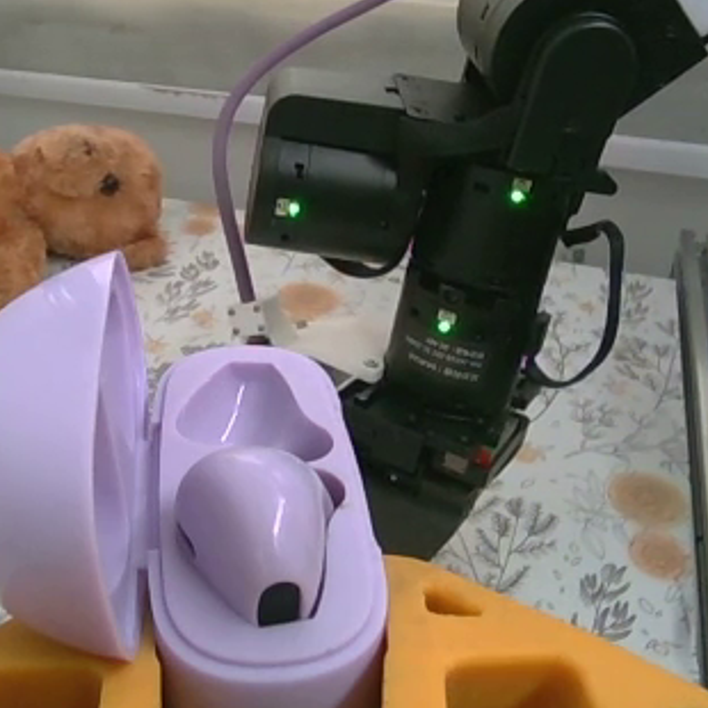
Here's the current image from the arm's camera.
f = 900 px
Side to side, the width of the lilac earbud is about 1.3 centimetres.
